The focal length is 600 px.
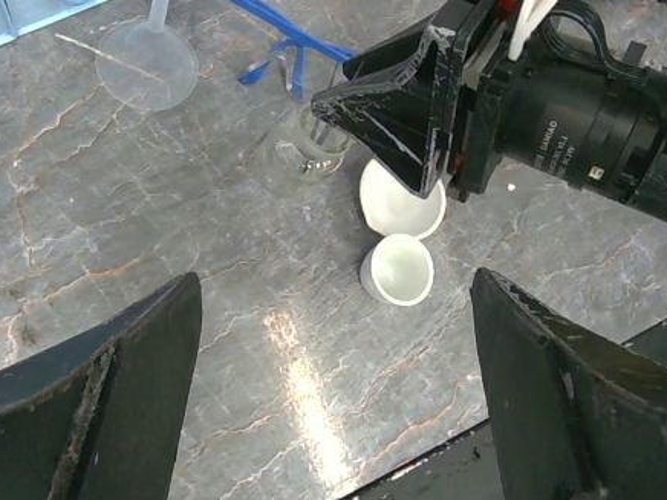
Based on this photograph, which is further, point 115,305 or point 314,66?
point 314,66

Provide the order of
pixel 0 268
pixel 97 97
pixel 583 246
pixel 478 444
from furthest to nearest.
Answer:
pixel 583 246 > pixel 478 444 > pixel 97 97 > pixel 0 268

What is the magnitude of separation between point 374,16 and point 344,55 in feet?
0.310

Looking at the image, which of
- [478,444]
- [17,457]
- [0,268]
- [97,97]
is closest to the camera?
[17,457]

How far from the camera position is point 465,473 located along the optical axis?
41.7cm

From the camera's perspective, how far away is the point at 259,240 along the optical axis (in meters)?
0.392

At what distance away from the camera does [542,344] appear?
3.82 inches

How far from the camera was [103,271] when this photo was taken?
1.165 ft

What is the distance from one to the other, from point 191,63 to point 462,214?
0.224 metres

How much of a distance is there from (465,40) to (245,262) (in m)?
0.226

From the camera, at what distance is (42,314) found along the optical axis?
340 millimetres

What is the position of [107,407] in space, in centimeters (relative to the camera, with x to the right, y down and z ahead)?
(-3.4, 2.4, 9.2)

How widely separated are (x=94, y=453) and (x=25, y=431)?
0.067 ft

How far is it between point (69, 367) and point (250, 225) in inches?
11.98

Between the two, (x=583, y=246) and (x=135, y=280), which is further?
(x=583, y=246)

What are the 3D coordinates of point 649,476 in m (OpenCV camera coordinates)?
(0.034, 0.024, 0.064)

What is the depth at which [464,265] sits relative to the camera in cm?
44.6

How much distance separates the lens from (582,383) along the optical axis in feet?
0.271

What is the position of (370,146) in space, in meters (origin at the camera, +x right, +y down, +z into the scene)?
(0.019, -0.053, 0.302)

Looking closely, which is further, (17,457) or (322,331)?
(322,331)

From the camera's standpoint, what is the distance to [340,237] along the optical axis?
1.355 feet

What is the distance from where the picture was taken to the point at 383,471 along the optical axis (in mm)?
397

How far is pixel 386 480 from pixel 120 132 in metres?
0.280
